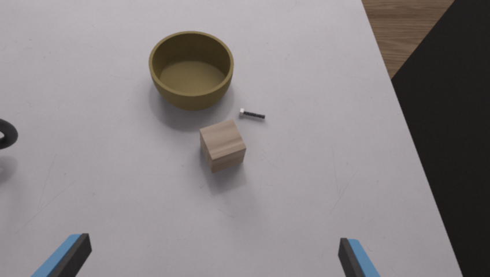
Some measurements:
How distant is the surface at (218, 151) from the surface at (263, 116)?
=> about 7.8 cm
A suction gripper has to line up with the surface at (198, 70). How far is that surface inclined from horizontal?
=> about 0°
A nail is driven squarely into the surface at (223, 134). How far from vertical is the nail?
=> about 0°
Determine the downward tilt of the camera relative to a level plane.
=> about 61°
